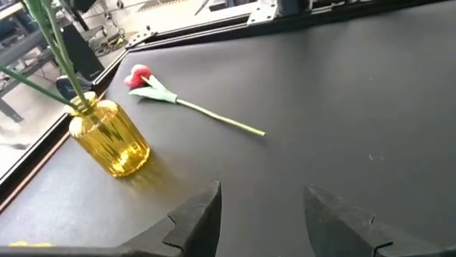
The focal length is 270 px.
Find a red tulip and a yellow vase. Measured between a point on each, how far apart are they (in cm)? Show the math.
Red tulip: at (134, 81), depth ~ 46.7 cm
Yellow vase: at (103, 130), depth ~ 28.8 cm
Gap across the image ~ 10.7 cm
Depth gap = 46.7 - 28.8 = 17.9 cm
Straight-line distance = sqrt(gap across the image**2 + depth gap**2) = sqrt(10.7**2 + 17.9**2) = 20.9 cm
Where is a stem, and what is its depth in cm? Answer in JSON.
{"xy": [257, 131], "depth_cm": 30.5}
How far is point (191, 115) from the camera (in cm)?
37.2
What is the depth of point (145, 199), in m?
0.29
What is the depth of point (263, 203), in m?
0.24
